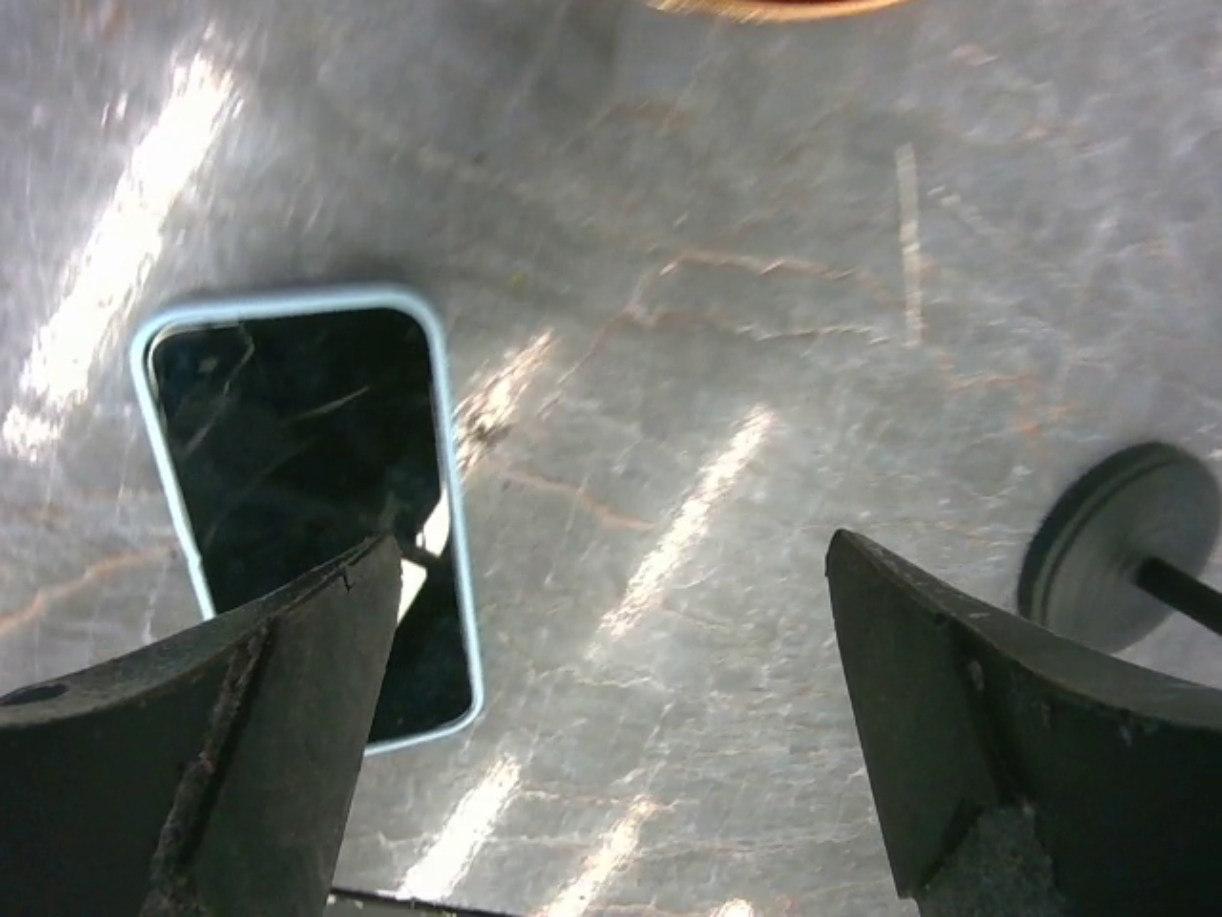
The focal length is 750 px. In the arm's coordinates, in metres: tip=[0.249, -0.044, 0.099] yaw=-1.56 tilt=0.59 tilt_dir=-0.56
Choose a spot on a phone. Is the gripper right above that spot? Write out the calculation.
Phone: pixel (298, 409)
Where the gripper would land: (513, 412)
Offset right in the image ≈ -0.060 m
Offset up in the image ≈ 0.012 m
Image right, in the arm's axes = (cos(yaw), sin(yaw)) = (cos(-1.56), sin(-1.56)) = (0.011, -1.000)
Image up, in the arm's axes = (-sin(yaw), cos(yaw)) = (1.000, 0.011)
Move = offset right × image right + offset up × image up = -0.060 × (0.011, -1.000) + 0.012 × (1.000, 0.011) = (0.011, 0.060) m
Target = tip + move = (0.249, -0.044) + (0.011, 0.060) = (0.260, 0.016) m
Length of the move = √(0.011² + 0.060²) = 0.061 m
Lined up (within 0.02 m)? 0.061 ≥ 0.02, so no
